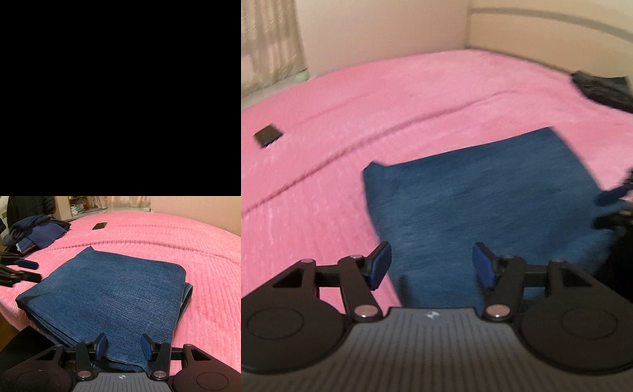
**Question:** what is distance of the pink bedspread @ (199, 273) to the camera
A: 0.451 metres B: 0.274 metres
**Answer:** B: 0.274 metres

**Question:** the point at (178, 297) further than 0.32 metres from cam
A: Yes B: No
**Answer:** B: No

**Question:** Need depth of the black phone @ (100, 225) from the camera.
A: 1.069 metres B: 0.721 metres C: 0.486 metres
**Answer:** B: 0.721 metres

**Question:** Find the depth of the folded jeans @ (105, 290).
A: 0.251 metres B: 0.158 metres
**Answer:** B: 0.158 metres

